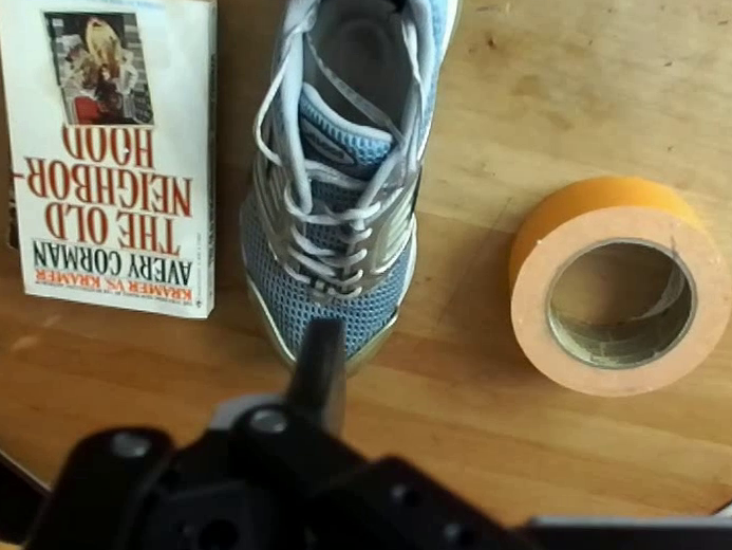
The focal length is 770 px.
camera depth of pixel [0, 227] ... 49 centimeters
pixel [674, 170] camera depth ... 43 centimeters
depth of pixel [623, 438] ... 51 centimeters
camera depth of pixel [680, 217] ... 39 centimeters
point-to-point distance pixel [674, 170]–pixel [91, 482] ... 40 centimeters
how much farther pixel [677, 386] is than pixel [91, 482] ... 39 centimeters
distance from pixel [623, 438] to pixel [0, 227] ... 42 centimeters
estimated 3D distance, pixel [677, 386] to pixel [444, 11] ... 29 centimeters
